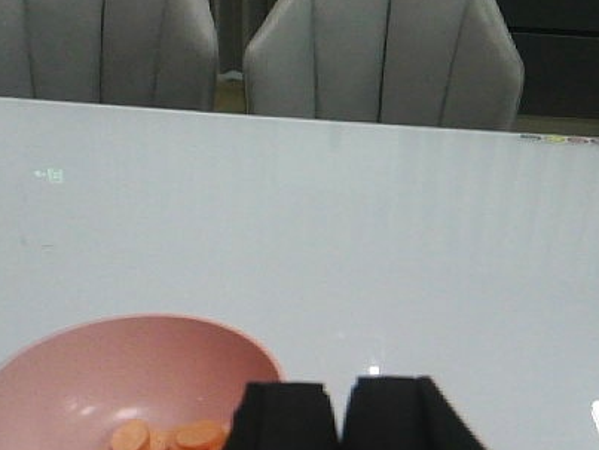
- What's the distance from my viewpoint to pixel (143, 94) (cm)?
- 139 centimetres.
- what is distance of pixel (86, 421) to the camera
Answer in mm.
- 368 millimetres.
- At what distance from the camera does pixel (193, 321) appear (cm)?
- 38 centimetres.
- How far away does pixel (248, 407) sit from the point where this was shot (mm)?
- 105 millimetres.
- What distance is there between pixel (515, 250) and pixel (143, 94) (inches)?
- 38 inches.
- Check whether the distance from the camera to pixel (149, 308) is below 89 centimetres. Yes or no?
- Yes.
